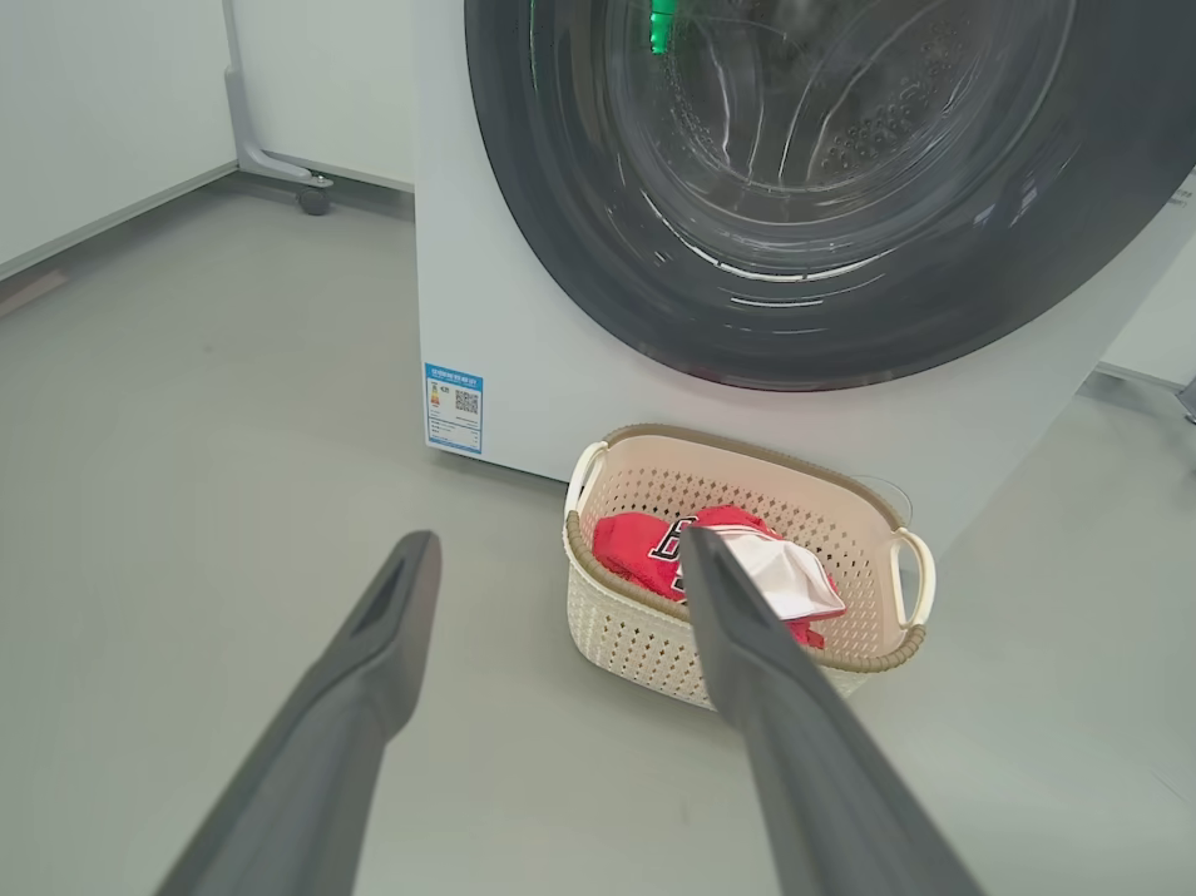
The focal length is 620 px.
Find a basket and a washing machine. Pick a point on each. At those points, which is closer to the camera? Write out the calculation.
Basket: pixel (668, 471), depth ≈ 59.8 cm
Washing machine: pixel (807, 221), depth ≈ 47.0 cm
Compare the depths: 47.0 < 59.8
Closer to the camera: washing machine
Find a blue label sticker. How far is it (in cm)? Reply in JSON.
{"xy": [451, 386], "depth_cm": 62.8}
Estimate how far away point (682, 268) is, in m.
0.481
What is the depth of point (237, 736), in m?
0.452
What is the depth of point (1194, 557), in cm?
78.4
